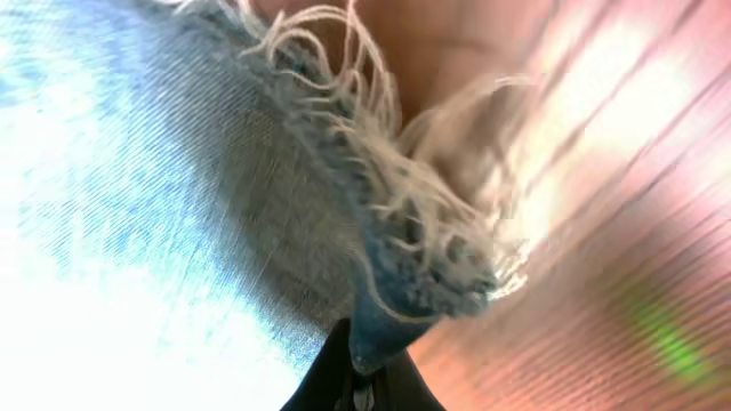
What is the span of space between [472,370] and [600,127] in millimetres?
81

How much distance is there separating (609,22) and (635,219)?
1.65 inches

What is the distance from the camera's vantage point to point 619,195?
0.074 metres

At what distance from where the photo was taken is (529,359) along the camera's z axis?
0.108 meters

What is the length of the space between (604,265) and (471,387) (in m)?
0.060

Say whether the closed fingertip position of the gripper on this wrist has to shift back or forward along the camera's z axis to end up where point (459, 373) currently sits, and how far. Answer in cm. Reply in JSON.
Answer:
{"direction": "forward", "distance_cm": 2.0}

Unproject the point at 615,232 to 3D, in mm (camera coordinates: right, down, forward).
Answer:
(55, 6, 80)

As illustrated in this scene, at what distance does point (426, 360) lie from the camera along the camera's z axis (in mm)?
113

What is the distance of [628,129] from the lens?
0.219ft

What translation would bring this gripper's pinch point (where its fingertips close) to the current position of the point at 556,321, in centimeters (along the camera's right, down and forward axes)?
(5.2, -0.4, 0.3)

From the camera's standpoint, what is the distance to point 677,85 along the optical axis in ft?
0.202

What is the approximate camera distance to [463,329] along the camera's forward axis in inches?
4.00

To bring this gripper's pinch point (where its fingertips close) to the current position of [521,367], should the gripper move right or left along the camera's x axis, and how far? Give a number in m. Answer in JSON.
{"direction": "right", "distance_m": 0.048}

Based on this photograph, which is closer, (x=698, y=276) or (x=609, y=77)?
(x=609, y=77)

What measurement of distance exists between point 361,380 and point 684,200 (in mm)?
73

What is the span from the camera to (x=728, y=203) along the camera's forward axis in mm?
73

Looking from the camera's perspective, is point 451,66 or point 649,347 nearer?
point 451,66

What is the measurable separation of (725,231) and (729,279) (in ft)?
0.054

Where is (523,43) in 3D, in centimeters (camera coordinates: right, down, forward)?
(2.6, -2.6, 6.0)

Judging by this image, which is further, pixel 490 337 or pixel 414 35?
pixel 490 337

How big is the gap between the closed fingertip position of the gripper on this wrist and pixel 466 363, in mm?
38

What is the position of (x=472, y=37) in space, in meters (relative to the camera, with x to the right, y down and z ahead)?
(0.018, -0.027, 0.061)

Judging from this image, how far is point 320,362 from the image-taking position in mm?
69

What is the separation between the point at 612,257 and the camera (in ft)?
0.274
